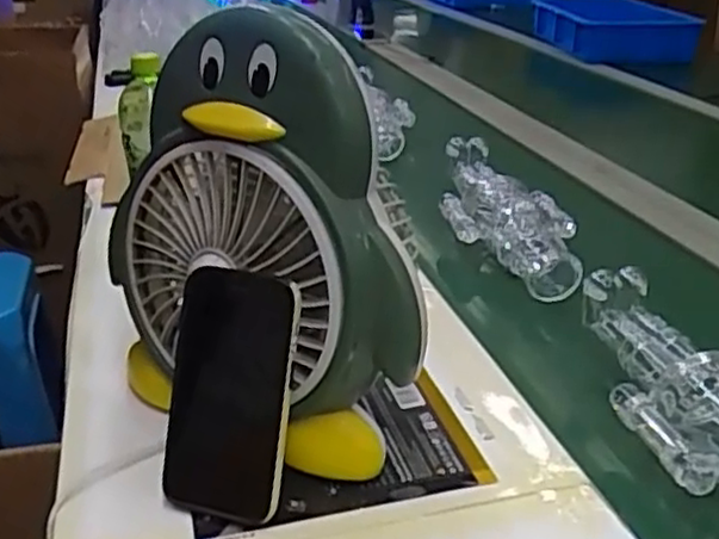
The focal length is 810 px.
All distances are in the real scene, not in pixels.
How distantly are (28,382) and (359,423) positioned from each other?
929mm

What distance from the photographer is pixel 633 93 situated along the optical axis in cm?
170.6

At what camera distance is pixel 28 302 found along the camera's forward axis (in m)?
1.428

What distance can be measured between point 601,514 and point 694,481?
0.064 meters

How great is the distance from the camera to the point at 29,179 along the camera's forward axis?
1.565 m

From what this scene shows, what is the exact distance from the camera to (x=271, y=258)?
19.97 inches

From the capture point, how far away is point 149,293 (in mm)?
593

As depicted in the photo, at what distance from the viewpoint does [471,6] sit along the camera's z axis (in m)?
2.400

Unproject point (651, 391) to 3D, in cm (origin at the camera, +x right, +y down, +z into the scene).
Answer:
(20.2, 8.4, 57.1)

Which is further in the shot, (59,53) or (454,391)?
(59,53)

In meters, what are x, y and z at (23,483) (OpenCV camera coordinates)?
(-0.320, 0.203, 0.780)

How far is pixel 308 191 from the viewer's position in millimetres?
491

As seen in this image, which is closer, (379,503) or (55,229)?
(379,503)

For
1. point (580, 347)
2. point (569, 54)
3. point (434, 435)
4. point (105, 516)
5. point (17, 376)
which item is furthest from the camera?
point (569, 54)

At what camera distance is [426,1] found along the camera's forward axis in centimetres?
278.6

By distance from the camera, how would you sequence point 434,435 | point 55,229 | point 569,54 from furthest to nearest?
point 569,54 → point 55,229 → point 434,435

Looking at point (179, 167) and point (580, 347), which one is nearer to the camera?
point (179, 167)

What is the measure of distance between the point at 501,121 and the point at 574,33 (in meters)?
0.420

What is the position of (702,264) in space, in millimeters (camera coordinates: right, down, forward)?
(362, -6, 862)

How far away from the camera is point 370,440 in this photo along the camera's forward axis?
0.531m

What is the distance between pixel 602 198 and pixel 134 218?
650mm

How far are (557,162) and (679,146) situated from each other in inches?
10.42

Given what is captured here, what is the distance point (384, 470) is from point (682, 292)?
1.467 feet
